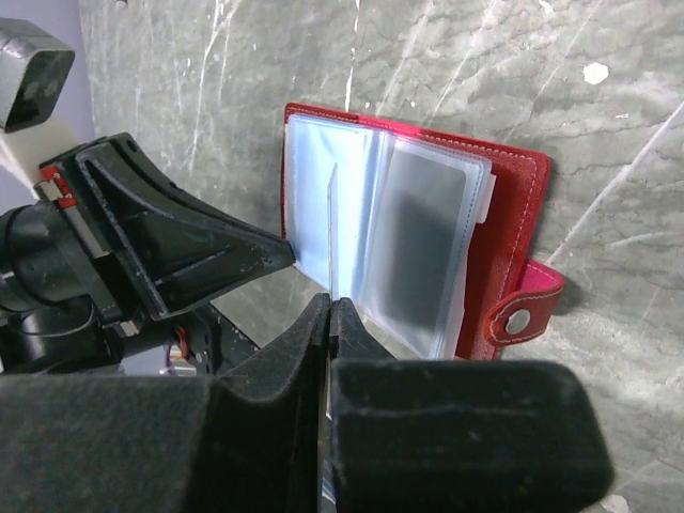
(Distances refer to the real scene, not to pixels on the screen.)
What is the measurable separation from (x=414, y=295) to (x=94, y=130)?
580 mm

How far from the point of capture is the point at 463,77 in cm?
17.2

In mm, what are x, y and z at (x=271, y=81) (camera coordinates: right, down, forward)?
(-50, -109, 266)

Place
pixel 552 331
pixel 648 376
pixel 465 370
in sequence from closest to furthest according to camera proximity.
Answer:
pixel 465 370, pixel 648 376, pixel 552 331

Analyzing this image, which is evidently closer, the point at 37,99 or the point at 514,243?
the point at 514,243

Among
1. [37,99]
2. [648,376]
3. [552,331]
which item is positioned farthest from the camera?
[37,99]

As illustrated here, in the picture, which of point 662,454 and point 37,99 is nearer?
point 662,454

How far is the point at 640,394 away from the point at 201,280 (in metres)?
0.220

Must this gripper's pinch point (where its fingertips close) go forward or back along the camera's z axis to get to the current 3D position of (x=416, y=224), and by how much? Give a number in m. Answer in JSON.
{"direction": "forward", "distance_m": 0.033}

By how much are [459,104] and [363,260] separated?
8.8 centimetres

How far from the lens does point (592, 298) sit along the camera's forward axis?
0.152 meters

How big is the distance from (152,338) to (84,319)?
0.227 ft

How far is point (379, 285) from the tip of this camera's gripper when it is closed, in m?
0.063

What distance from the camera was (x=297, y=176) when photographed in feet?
0.793

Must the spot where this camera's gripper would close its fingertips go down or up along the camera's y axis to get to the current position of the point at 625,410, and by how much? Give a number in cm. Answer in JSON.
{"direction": "down", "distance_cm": 4.0}

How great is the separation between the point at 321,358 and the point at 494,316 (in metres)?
0.068

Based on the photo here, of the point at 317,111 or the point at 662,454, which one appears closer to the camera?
the point at 662,454

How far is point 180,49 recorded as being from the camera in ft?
1.138

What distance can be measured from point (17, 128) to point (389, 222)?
0.594 feet

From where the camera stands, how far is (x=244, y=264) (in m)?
0.253

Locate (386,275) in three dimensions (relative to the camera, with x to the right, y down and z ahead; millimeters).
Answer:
(18, 11, 204)

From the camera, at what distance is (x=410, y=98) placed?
0.192 meters

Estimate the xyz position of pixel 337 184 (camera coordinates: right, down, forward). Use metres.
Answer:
(-0.007, -0.036, 0.220)

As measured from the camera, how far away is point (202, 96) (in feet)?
1.098

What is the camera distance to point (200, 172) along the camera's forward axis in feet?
1.191

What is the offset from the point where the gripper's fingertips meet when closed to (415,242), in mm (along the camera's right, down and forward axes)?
(32, -22, 35)

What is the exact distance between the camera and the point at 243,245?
248 mm
